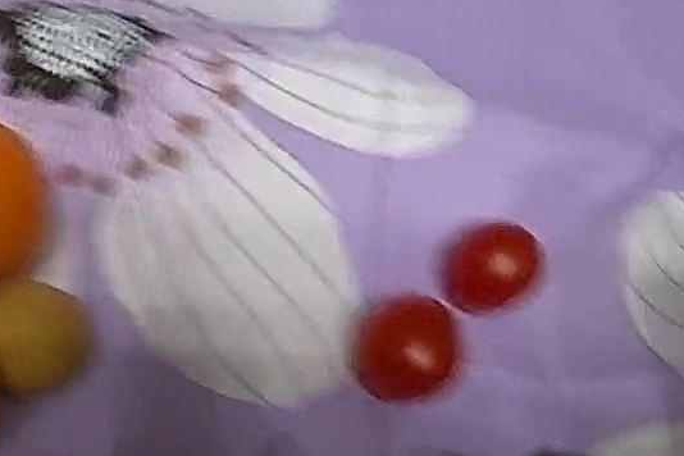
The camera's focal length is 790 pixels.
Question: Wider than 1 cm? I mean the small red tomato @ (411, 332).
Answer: yep

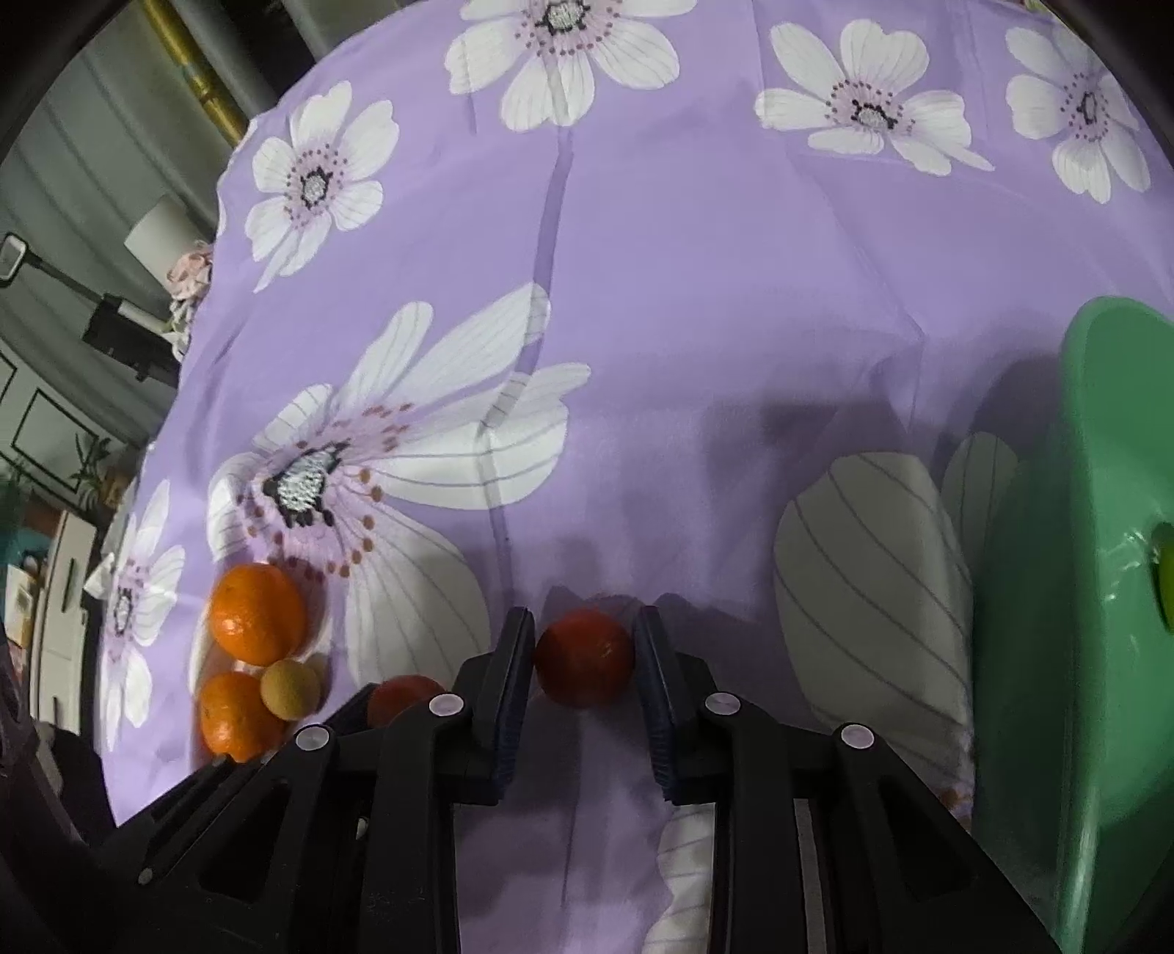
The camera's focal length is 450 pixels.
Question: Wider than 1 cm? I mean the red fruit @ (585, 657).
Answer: yep

